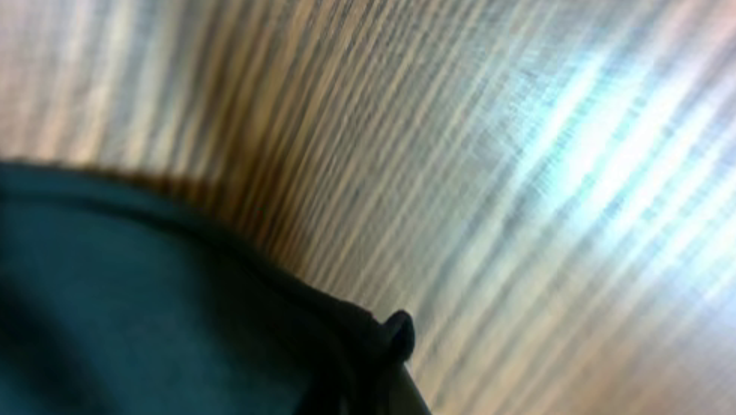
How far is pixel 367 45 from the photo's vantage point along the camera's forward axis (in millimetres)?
105

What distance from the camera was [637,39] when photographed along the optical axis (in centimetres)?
10.8

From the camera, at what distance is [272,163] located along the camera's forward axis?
4.60 inches

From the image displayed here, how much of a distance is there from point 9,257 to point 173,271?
41 mm

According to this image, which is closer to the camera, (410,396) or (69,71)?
(410,396)

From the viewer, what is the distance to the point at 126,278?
12.8cm

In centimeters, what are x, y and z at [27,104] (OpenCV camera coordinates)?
(-7.6, -2.3, 10.6)

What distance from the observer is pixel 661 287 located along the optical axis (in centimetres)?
14.3

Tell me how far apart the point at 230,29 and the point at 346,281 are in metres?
0.071

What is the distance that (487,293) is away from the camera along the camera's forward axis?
141mm

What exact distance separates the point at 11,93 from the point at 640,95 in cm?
14.3

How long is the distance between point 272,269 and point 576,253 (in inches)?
3.28

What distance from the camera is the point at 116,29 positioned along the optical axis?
100mm

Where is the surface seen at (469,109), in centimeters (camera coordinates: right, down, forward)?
(2.4, -2.3, 11.4)

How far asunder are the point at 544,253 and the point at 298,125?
2.97 inches

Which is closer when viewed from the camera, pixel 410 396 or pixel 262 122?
pixel 410 396

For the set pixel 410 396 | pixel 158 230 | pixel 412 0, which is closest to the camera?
pixel 410 396

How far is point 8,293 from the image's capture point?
0.419 ft

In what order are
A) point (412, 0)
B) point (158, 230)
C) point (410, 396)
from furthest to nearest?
1. point (158, 230)
2. point (412, 0)
3. point (410, 396)

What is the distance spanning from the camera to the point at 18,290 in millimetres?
127

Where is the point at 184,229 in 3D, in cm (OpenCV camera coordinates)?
(-4.6, 0.5, 12.2)

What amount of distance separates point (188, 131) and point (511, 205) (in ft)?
0.269

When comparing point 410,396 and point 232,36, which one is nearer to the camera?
point 410,396
